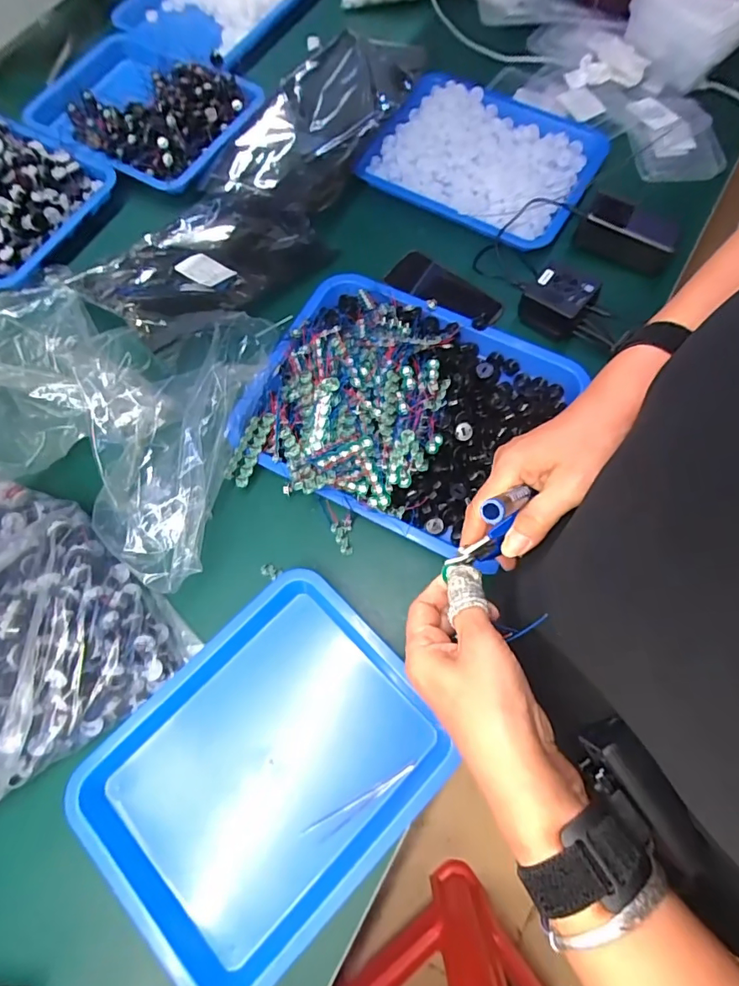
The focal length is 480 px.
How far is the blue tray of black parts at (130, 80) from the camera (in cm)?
75.5
